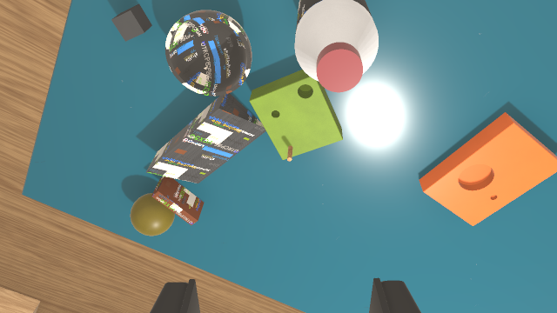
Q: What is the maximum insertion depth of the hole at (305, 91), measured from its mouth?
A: 1.6cm.
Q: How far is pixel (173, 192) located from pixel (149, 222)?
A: 4.7cm.
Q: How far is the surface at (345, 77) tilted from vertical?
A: 90°.
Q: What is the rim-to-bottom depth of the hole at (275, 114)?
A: 0.9cm.
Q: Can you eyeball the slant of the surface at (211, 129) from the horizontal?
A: 32°.
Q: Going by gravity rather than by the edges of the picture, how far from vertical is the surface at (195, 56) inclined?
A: 39°.
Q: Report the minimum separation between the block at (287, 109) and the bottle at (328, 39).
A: 2.9cm.
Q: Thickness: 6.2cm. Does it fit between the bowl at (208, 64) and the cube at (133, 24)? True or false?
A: False.
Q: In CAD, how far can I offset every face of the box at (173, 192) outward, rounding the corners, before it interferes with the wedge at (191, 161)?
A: 1.9cm.
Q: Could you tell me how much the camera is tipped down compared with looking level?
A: 54°.
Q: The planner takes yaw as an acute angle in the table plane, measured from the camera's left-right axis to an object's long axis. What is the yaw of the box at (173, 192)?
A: 47°.
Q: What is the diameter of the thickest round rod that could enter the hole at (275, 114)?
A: 0.9cm.
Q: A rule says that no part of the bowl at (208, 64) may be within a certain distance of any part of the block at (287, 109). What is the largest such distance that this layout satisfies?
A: 2.5cm.
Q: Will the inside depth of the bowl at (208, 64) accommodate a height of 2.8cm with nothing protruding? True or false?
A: True.
